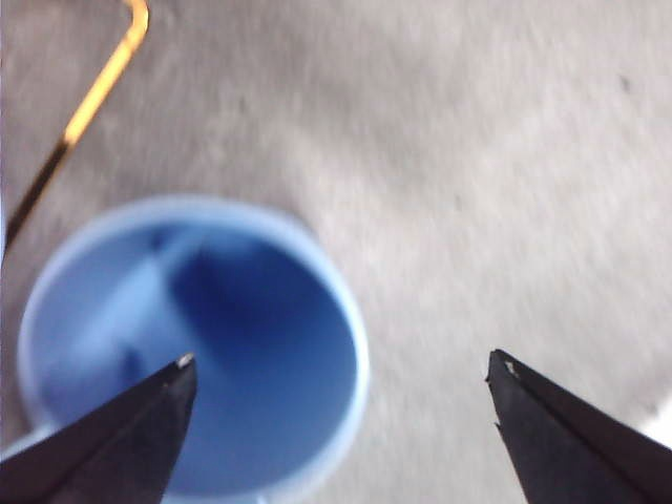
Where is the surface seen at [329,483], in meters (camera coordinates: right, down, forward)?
(-0.007, 0.118, 0.244)

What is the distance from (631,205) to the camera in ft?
0.711

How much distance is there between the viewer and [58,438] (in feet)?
0.274

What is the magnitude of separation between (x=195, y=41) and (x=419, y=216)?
0.121 m

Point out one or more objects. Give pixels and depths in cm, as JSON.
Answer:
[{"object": "cup", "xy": [253, 316], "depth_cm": 22.4}]

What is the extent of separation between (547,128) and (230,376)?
0.599 feet

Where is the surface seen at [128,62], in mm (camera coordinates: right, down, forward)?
(-91, -80, 202)

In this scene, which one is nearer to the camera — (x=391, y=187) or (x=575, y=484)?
(x=575, y=484)

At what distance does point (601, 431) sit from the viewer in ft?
0.269

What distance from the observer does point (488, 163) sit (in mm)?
212

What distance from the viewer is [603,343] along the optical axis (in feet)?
0.755

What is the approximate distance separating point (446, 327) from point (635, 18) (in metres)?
0.156

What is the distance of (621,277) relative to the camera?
22.3 cm

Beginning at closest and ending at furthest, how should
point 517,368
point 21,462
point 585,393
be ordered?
1. point 21,462
2. point 517,368
3. point 585,393

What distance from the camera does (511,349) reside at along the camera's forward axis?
0.230m

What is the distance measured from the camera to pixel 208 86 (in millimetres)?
204

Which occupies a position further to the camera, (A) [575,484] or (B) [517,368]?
(B) [517,368]

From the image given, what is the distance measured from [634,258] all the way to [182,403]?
0.207 meters
